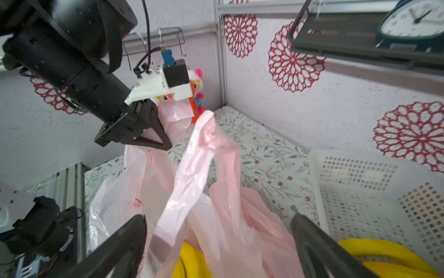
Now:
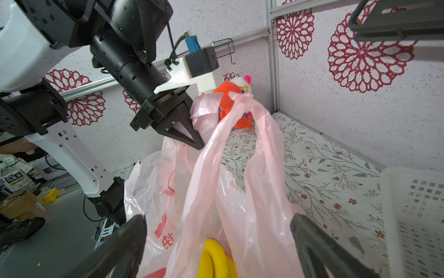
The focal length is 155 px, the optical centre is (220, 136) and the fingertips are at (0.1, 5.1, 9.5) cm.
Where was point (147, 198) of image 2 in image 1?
[117, 214]
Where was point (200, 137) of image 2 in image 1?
[168, 138]
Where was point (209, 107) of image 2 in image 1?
[184, 113]
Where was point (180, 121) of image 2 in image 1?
[153, 127]
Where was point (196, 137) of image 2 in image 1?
[165, 140]
